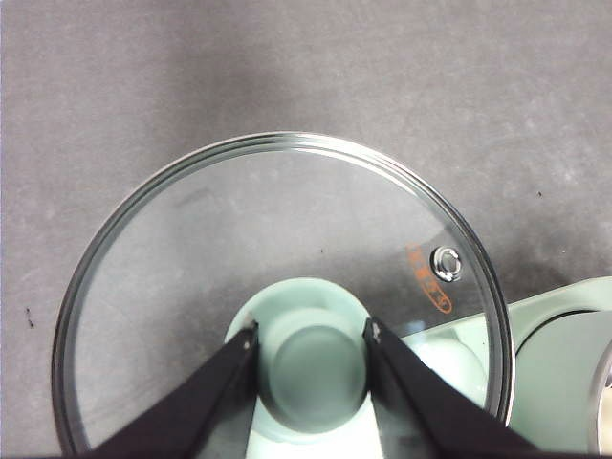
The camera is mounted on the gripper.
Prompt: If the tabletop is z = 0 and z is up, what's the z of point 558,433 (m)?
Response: 0.114 metres

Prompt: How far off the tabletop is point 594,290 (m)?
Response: 0.046 metres

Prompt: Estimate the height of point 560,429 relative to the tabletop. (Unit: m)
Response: 0.117 metres

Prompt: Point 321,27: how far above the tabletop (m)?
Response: 0.000 metres

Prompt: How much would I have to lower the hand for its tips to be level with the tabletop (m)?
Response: 0.244 metres

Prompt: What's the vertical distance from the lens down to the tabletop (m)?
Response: 0.370 metres

